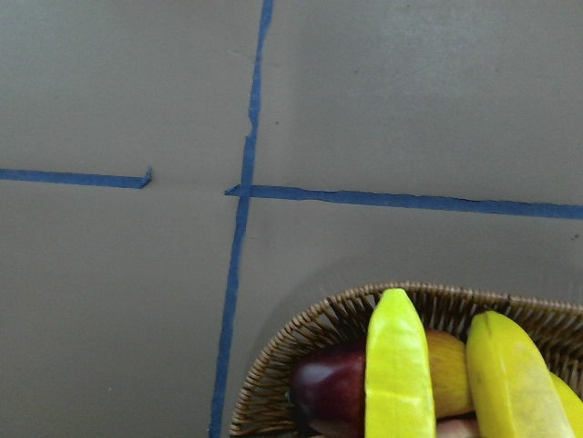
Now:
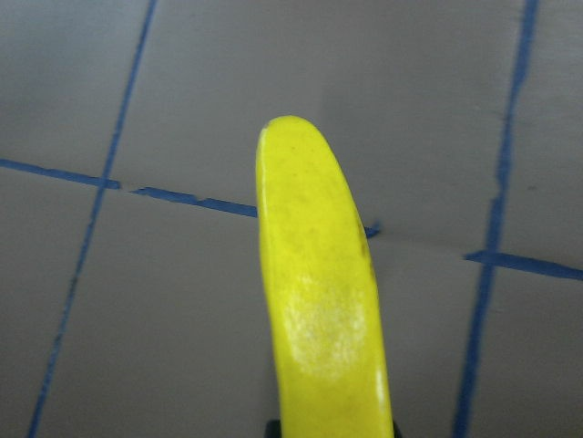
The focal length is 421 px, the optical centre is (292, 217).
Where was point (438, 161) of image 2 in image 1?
[200, 104]
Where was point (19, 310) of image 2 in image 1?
out of view
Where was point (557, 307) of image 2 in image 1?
[298, 228]
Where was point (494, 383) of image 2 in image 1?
[251, 302]
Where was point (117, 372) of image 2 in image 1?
out of view
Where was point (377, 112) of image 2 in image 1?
[145, 61]
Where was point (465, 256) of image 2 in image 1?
[225, 192]
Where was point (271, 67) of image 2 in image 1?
[44, 19]
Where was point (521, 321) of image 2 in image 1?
[271, 244]
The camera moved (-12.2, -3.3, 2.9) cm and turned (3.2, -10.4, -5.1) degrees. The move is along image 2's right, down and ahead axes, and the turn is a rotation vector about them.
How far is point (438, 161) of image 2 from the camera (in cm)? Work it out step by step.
Match in image 1: (200, 104)
Lens distortion: small
Without the rotation = (200, 104) rotated by (-3.2, 10.4, 5.1) degrees = (287, 127)
Parallax in x = 287 − 438 = -151 px
Pixels from centre = 287 − 292 = -5 px
Depth = (focal length × move right − pixels from centre × move ahead) / parallax = (421 × (-12.2) − (-5) × 2.9) / (-151) = (-5136.2 − (-14.5)) / (-151) = -5121.7 / (-151) = 33.9 cm
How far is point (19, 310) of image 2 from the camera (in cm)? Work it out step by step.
Match in image 1: out of view, so can't triangulate
Depth by eye ≈ 47.8 cm
